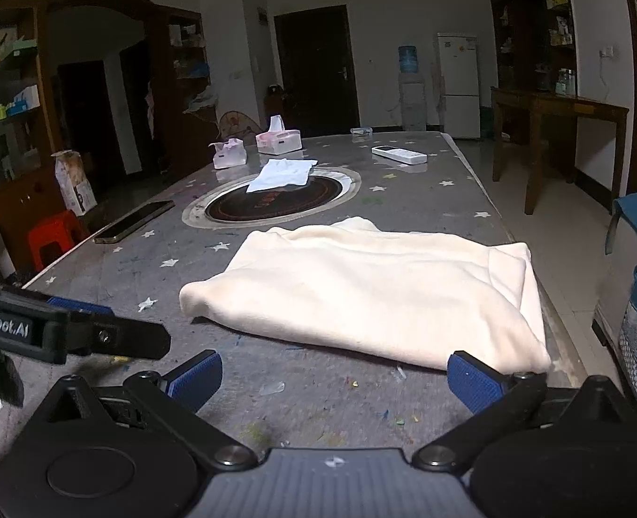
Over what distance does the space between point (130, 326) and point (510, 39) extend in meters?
5.015

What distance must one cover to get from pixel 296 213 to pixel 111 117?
5.277m

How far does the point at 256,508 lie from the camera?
0.042 meters

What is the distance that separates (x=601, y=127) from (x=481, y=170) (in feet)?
4.091

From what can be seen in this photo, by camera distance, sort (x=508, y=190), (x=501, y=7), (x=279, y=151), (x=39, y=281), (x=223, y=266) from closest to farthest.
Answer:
(x=223, y=266), (x=39, y=281), (x=279, y=151), (x=508, y=190), (x=501, y=7)

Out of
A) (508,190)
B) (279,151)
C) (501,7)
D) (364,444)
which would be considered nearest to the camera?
(364,444)

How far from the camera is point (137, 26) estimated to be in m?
3.420

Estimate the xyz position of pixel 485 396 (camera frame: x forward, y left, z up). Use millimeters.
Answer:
(100, -55, -45)

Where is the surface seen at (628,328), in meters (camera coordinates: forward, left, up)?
(0.704, -0.903, -0.195)

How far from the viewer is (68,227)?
5.580 feet

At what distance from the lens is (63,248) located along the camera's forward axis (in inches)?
64.99

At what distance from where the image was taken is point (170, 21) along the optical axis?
306.0 cm

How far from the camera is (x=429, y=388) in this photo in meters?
0.196

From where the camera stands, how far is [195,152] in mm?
3819

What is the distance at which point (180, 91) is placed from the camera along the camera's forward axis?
3426 millimetres

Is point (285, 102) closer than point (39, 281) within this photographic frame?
No

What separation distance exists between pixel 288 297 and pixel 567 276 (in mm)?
1609

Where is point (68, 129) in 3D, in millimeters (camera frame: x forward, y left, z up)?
(3551, 3352, 1747)

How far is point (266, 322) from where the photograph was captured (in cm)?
24.7

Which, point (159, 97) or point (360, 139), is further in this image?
point (159, 97)

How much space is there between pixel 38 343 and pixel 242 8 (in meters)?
4.683

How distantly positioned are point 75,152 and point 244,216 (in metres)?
2.151
